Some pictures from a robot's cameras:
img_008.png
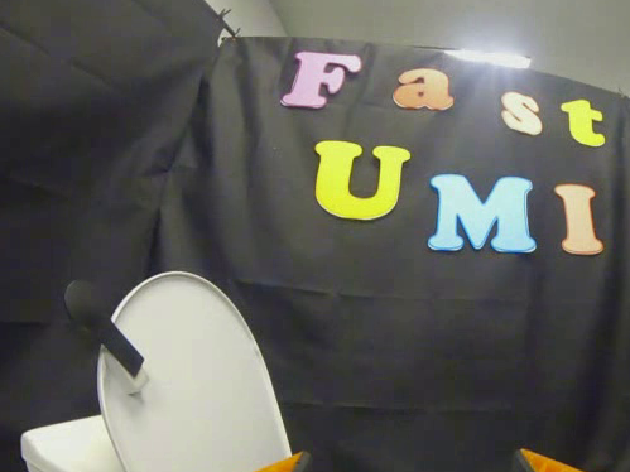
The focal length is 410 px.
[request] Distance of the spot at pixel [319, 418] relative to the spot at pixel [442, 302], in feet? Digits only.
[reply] 1.8
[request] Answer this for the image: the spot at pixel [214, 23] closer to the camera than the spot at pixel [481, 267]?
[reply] no
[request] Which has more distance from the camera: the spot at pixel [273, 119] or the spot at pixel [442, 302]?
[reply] spot at pixel [273, 119]
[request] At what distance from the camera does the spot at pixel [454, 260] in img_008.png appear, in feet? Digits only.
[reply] 4.2
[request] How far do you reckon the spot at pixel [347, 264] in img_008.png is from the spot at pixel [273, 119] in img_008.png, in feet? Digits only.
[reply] 2.2
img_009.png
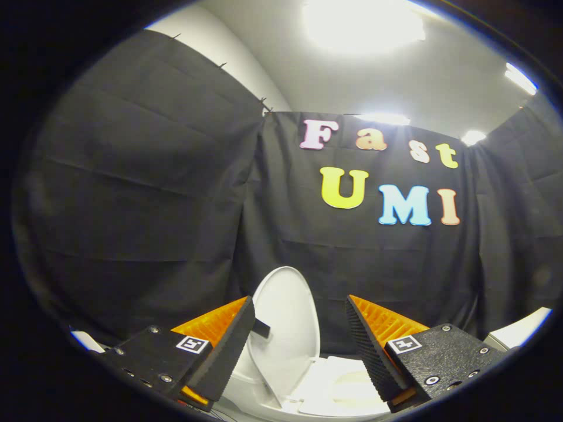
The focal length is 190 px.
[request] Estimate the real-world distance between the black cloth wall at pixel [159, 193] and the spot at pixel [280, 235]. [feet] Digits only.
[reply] 2.4
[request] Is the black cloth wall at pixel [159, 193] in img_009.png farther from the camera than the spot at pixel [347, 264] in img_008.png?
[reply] no
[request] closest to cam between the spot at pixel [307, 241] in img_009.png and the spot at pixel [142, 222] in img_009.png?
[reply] spot at pixel [142, 222] in img_009.png
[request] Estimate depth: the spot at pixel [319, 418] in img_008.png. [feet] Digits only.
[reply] 3.6
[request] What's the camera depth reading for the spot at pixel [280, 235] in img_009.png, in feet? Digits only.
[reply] 3.7
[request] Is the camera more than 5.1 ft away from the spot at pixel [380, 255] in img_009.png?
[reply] no
